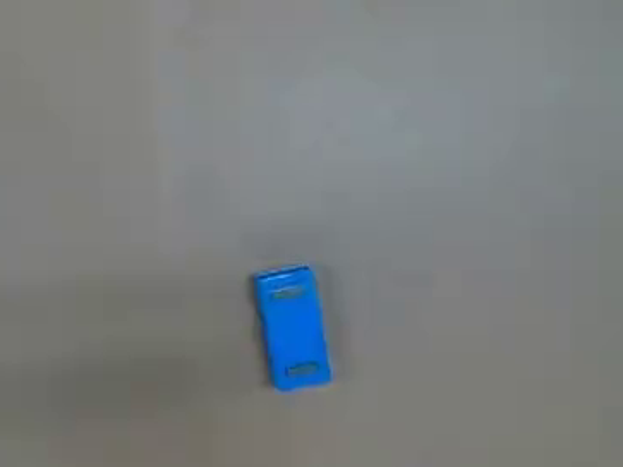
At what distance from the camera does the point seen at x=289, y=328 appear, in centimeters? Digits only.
60
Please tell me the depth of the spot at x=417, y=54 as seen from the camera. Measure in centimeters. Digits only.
63
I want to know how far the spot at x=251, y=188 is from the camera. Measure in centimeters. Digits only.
62
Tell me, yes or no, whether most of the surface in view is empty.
Yes, most is empty.
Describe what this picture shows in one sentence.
A small, roughly rectangular blue object with two narrow darker marks, one near each end, lies on a plain grey surface.
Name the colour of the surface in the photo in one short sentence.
The surface is grey.
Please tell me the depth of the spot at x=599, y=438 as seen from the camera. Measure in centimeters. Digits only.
67
